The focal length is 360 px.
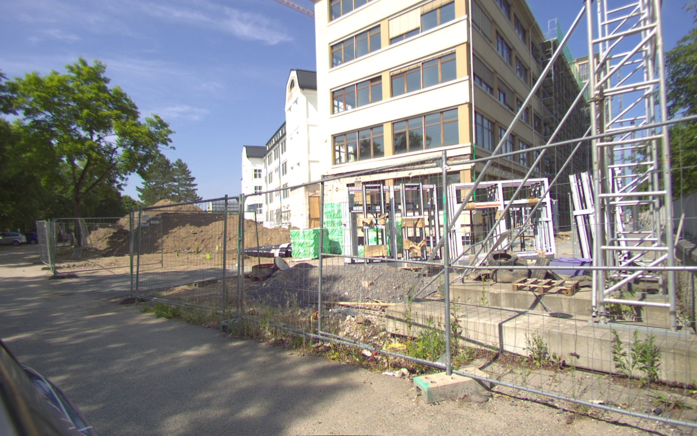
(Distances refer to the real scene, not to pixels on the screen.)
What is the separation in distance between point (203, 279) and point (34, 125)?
1975 cm

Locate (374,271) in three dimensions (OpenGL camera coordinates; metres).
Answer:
(0.69, -1.16, -7.90)

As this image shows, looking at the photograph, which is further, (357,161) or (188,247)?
(357,161)

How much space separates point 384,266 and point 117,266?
471 inches

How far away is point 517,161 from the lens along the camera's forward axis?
32.6 meters

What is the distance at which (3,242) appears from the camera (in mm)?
38930

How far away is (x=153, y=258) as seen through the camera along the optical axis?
1836 centimetres

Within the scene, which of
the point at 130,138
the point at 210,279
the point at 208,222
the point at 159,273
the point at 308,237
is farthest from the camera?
the point at 208,222

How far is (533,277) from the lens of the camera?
5.85 metres

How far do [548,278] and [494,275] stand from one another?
1.25 metres

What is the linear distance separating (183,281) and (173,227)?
43.7 feet

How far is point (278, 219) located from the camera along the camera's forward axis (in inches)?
2799

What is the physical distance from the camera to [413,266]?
32.1 feet

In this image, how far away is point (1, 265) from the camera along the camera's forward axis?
57.2ft

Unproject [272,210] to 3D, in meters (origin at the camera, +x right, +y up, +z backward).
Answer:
(-15.07, 1.22, -77.14)

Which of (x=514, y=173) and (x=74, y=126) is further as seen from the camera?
(x=514, y=173)

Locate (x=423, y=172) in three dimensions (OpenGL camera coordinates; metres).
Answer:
(5.61, 3.01, -25.25)

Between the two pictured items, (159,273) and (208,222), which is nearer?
(159,273)

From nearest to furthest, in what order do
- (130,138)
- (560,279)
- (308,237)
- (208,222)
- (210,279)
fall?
1. (560,279)
2. (210,279)
3. (308,237)
4. (130,138)
5. (208,222)

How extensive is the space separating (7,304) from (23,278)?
571 centimetres

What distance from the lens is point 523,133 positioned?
3453 centimetres

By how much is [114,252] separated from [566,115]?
24.0 m

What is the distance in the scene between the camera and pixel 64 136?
885 inches
